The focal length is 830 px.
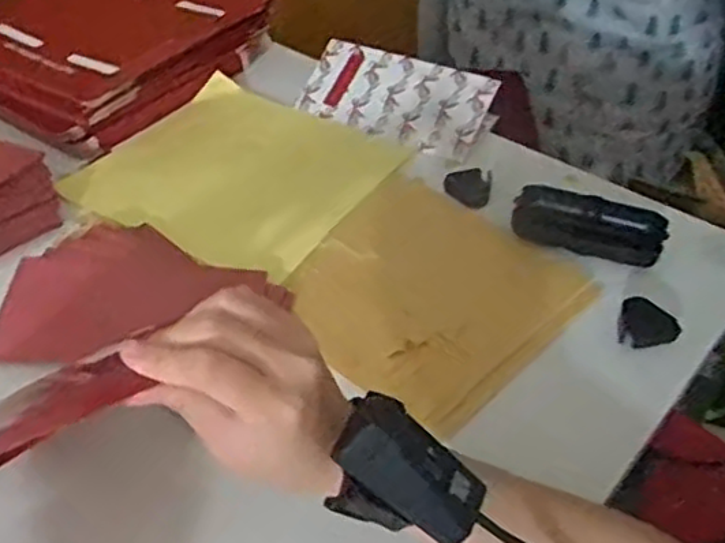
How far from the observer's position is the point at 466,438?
504 millimetres

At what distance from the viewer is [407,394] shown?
518mm

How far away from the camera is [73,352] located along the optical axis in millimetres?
553

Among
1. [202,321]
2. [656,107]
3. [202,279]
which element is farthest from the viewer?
[656,107]

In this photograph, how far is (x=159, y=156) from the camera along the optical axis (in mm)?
717

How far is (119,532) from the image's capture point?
0.47 metres

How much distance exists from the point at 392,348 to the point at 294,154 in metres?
0.25

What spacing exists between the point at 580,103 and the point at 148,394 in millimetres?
1296

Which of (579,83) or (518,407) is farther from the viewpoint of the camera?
(579,83)

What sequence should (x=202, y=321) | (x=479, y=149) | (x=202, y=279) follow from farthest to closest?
(x=479, y=149) → (x=202, y=279) → (x=202, y=321)

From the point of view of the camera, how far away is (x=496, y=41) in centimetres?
151.0

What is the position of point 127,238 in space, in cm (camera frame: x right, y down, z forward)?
(-17.3, -2.5, 61.2)

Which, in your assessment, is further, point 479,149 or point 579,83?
point 579,83

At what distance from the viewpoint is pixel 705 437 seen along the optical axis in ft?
2.73

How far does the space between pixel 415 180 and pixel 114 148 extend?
0.862 feet

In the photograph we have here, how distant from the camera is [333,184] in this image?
2.277 feet

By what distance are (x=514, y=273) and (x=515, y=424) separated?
0.14m

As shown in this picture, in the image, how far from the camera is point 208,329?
1.155 ft

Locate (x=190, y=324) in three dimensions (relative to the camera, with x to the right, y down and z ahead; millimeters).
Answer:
(-74, 22, 356)

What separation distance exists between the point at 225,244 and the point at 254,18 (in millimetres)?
263

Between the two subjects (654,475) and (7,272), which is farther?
(654,475)

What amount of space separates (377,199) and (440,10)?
95.7cm

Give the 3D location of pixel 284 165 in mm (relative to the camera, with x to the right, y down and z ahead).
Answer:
(-67, -91, 717)
